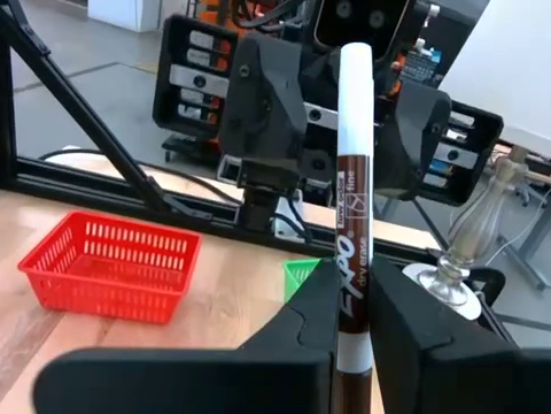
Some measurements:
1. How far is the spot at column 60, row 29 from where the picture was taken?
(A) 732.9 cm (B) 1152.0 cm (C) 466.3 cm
C
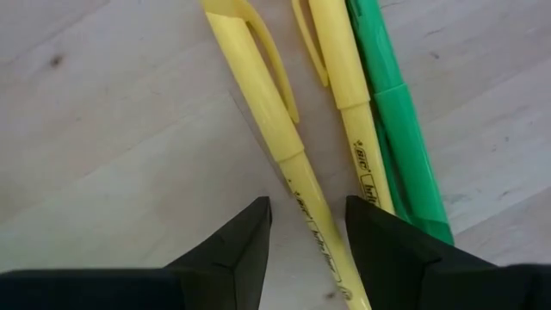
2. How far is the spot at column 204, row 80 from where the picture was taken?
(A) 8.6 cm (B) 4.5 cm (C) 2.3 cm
A
